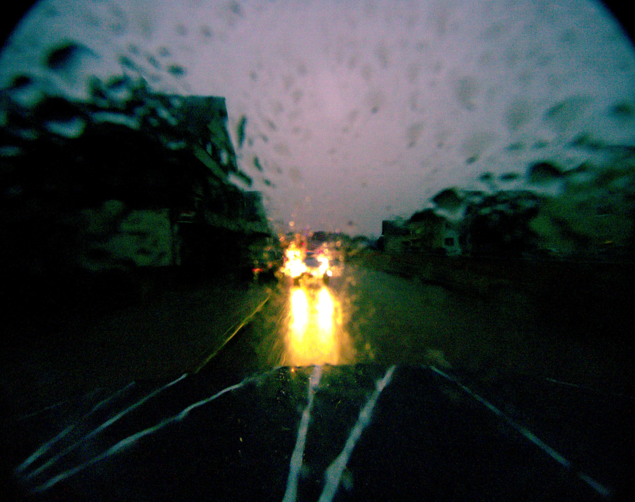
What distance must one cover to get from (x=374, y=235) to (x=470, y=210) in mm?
19634

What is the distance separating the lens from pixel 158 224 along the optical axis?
9.99m

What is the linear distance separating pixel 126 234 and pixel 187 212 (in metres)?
2.81

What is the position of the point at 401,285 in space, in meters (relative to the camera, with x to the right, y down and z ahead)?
(3.64, 1.39, 9.76)

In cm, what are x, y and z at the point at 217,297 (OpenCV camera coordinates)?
(-367, 160, 809)

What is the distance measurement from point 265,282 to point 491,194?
38.5m

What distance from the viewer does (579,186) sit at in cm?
1991

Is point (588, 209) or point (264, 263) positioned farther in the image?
point (588, 209)

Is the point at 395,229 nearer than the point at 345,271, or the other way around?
the point at 345,271

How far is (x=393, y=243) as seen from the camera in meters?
72.8

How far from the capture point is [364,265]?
19759 millimetres

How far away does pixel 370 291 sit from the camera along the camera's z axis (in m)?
8.66

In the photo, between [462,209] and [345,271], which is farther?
[462,209]

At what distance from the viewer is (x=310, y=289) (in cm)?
1072

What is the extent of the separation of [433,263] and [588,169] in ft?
68.4

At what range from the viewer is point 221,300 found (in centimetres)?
762

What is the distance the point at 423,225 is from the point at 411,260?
38797 mm

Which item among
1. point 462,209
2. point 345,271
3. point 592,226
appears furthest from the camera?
point 462,209

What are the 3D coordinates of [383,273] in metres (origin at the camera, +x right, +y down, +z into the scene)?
(4.11, 1.28, 14.25)

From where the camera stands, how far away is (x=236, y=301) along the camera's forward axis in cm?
761

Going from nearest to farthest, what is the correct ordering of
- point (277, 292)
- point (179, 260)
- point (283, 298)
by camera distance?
point (283, 298) < point (277, 292) < point (179, 260)

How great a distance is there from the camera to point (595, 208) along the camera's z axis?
1885 centimetres

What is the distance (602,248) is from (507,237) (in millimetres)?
12620
